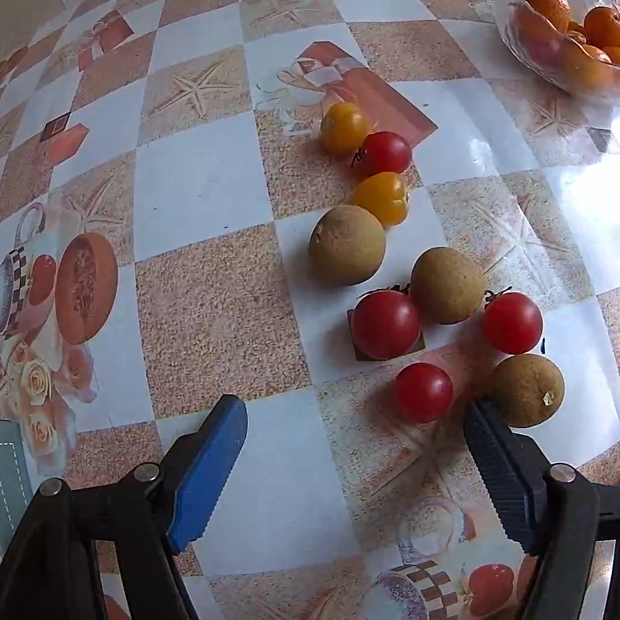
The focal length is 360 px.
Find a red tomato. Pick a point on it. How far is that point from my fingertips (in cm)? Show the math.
Where the fingertips would meet: at (354, 398), depth ≈ 13.1 cm
Red tomato: at (423, 392), depth ≈ 10.8 cm
Ahead = object depth − fingertip depth = 10.8 − 13.1 = -2.3 cm
Right of the fingertips ≈ 2.1 cm
Down from the fingertips ≈ -0.8 cm
Total distance = √(ahead² + right² + down²) = √((-2.3)² + 2.1² + (-0.8)²) = 3.2 cm
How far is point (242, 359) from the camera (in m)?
0.125
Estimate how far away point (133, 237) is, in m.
0.136
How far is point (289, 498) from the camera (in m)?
0.113
